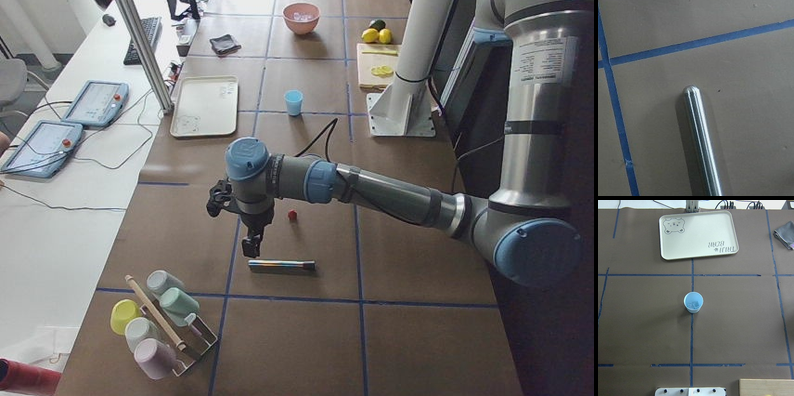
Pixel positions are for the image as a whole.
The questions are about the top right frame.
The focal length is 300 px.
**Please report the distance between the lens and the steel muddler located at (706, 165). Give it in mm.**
around 378 millimeters

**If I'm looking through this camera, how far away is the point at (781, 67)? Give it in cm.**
around 39.9 centimeters

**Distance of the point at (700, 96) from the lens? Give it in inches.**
around 15.0 inches

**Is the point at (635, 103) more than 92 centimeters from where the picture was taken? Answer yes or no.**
no

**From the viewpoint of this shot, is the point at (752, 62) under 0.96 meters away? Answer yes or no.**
yes

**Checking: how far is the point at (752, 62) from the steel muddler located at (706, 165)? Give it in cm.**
around 14.6 centimeters

